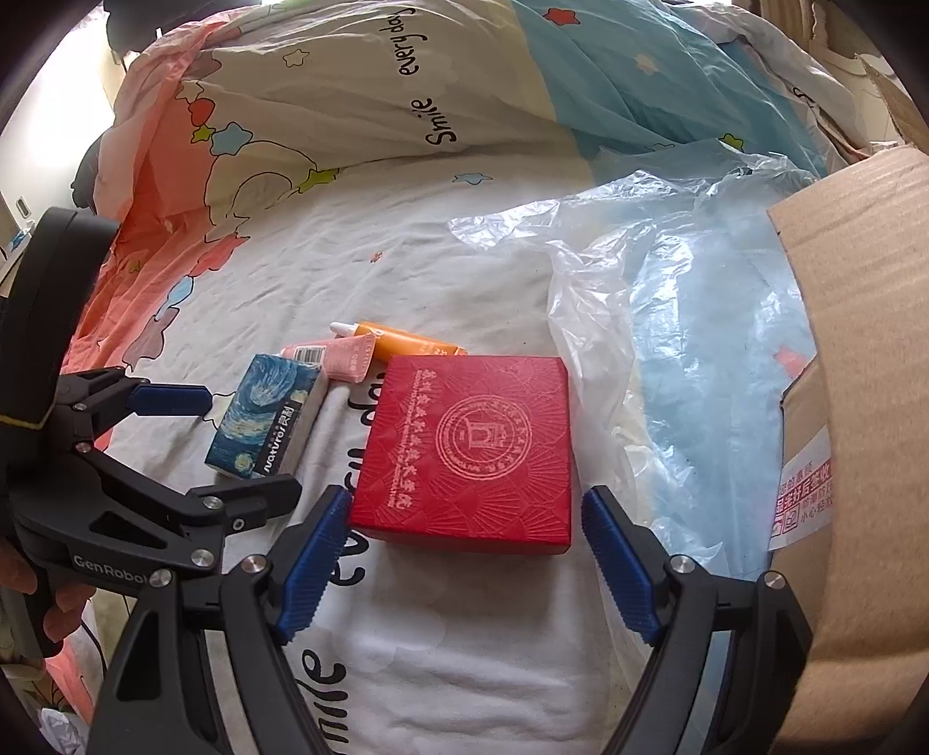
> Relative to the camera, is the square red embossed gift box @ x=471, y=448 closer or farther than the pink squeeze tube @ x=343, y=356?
closer
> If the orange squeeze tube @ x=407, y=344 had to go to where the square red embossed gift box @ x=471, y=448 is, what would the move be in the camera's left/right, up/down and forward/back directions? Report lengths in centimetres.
right 3.0 cm; down 4.2 cm; back 5.8 cm
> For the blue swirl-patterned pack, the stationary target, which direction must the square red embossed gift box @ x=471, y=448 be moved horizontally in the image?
left
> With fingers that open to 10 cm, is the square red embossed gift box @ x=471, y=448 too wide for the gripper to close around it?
nope
